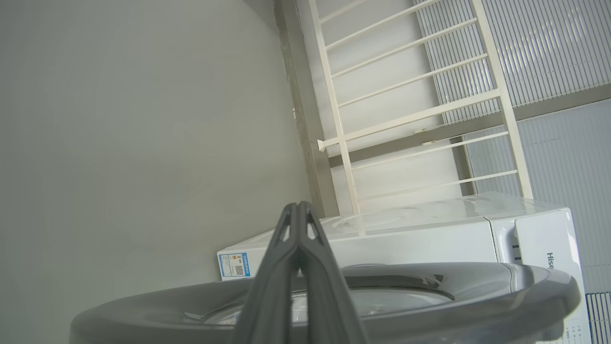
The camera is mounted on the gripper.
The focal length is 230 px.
<question>Relative to the camera, is the spot at 183,113 farther off than the spot at 489,247?</question>
<answer>Yes.</answer>
<question>Which one is farther, camera-wise: the spot at 103,121 or the spot at 155,97? Answer in a sentence.</question>
<answer>From the camera's viewpoint, the farther of the spot at 103,121 and the spot at 155,97 is the spot at 155,97.</answer>
<question>What is the depth value of the spot at 60,153? Answer in a sentence.</question>
<answer>The distance between the camera and the spot at 60,153 comes out to 40.4 centimetres.</answer>
